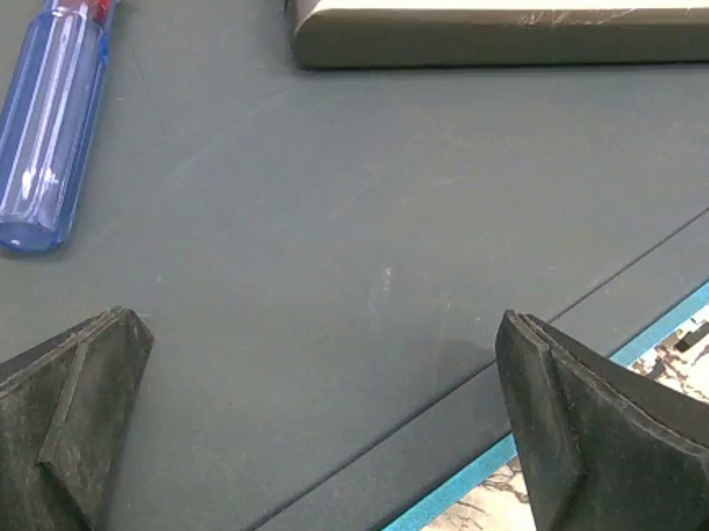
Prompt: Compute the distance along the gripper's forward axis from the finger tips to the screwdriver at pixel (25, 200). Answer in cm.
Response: The screwdriver at pixel (25, 200): 2.8 centimetres.

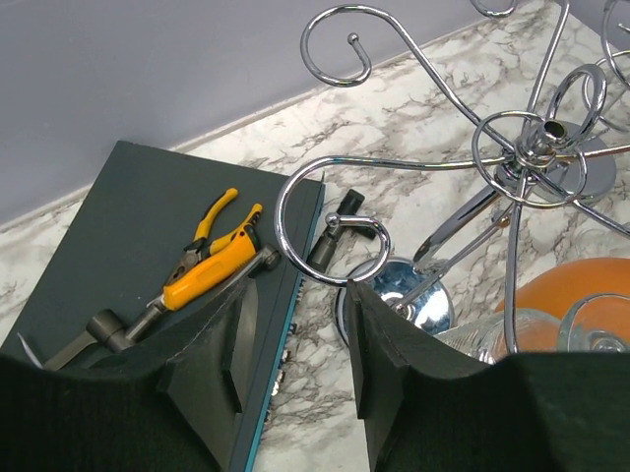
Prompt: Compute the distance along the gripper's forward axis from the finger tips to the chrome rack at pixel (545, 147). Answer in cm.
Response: The chrome rack at pixel (545, 147): 6.2 centimetres.

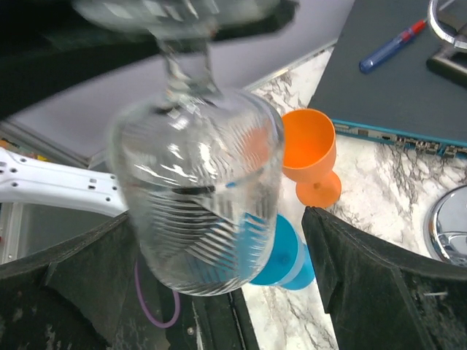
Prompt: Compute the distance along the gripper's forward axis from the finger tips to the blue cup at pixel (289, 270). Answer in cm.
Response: The blue cup at pixel (289, 270): 3.6 centimetres.

